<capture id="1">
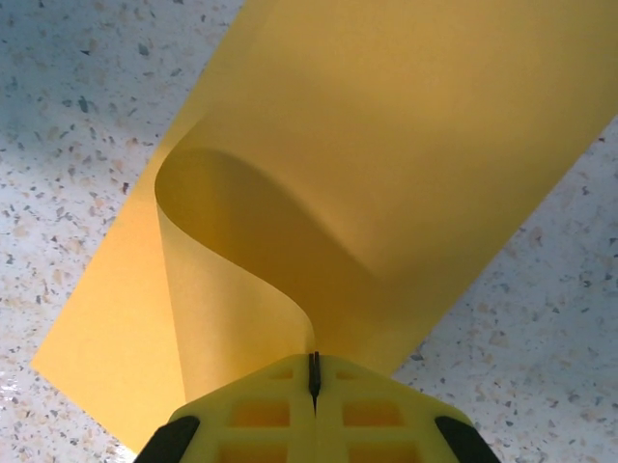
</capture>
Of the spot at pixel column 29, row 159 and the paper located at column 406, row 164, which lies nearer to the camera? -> paper located at column 406, row 164
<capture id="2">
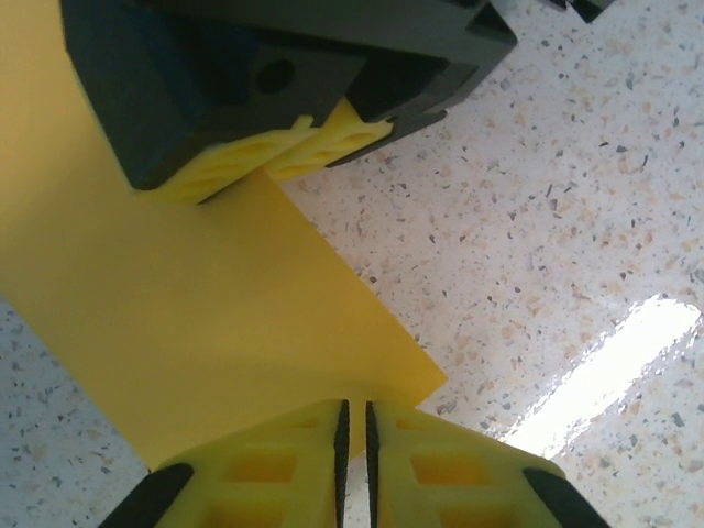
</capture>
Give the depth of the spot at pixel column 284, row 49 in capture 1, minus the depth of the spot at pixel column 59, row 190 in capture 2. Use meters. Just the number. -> -0.038
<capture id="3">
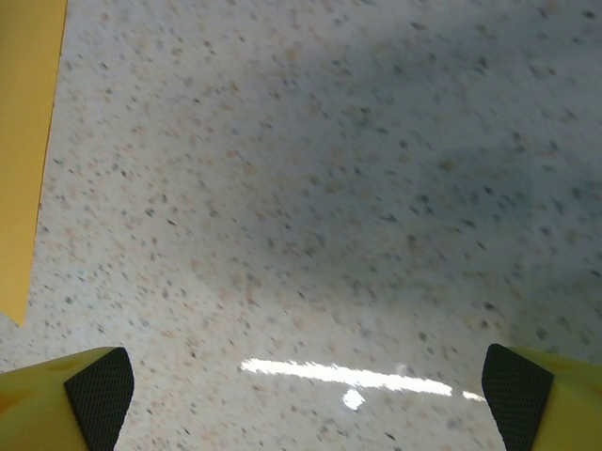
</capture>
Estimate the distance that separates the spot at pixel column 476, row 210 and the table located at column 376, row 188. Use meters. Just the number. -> 0.029
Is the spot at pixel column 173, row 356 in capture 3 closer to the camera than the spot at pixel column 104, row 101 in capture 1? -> No.
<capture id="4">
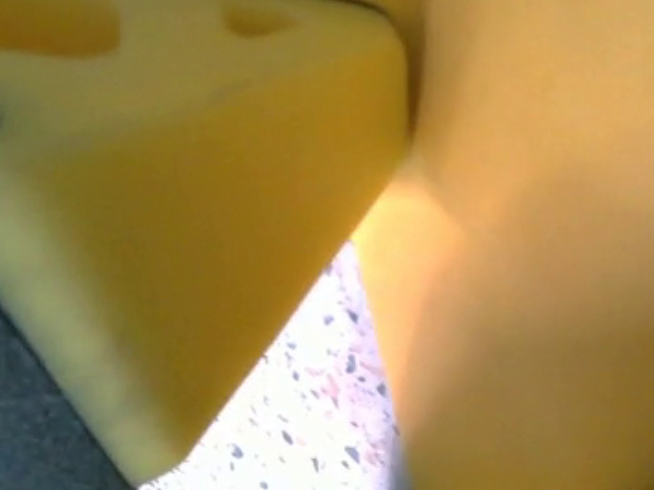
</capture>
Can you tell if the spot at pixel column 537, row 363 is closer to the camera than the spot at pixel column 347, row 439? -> Yes.
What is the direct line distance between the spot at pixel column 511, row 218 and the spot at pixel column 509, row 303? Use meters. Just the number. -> 0.009
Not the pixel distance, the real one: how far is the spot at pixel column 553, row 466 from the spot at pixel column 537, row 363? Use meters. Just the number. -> 0.011
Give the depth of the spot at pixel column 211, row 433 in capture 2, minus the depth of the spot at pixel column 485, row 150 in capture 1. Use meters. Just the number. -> 0.025
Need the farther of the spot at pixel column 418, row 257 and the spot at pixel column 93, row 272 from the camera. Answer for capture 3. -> spot at pixel column 93, row 272
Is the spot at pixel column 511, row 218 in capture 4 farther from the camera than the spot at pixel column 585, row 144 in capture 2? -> No.
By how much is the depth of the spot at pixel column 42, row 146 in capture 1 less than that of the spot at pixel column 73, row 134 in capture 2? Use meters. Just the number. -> 0.021
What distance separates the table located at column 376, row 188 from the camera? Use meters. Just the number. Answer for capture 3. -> 0.114
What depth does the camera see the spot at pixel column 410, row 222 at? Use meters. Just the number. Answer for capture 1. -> 0.105
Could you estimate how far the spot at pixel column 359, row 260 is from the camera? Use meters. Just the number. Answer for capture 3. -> 0.119
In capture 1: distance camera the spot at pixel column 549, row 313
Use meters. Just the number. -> 0.101
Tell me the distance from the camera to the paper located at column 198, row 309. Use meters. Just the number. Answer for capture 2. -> 0.127
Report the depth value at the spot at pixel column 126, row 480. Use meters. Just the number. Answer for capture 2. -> 0.137
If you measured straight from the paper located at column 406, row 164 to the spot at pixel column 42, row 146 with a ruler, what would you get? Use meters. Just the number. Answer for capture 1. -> 0.117
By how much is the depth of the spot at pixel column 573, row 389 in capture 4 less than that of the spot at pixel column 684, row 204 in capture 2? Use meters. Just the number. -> 0.062
